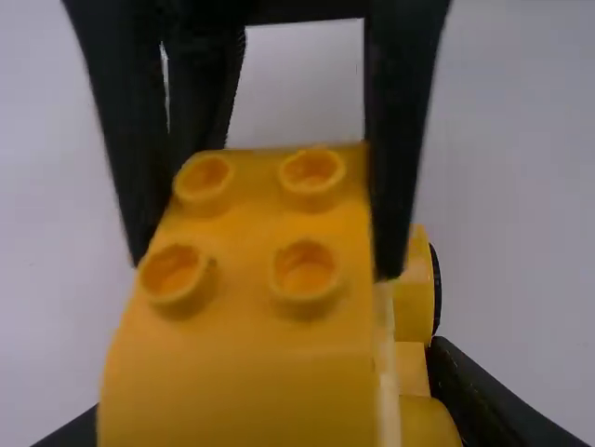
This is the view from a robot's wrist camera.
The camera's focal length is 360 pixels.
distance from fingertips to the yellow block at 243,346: 2 inches
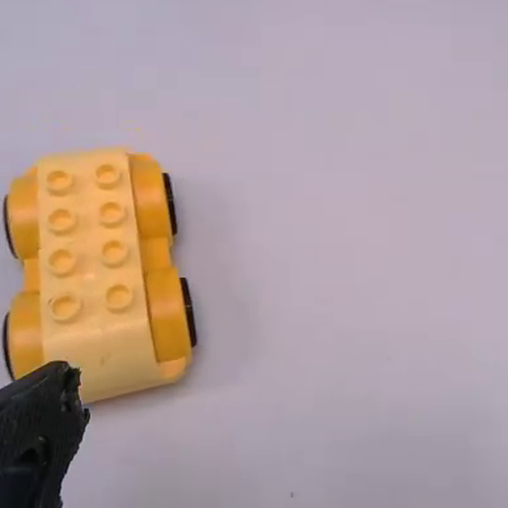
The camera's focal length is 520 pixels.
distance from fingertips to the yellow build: 4 inches
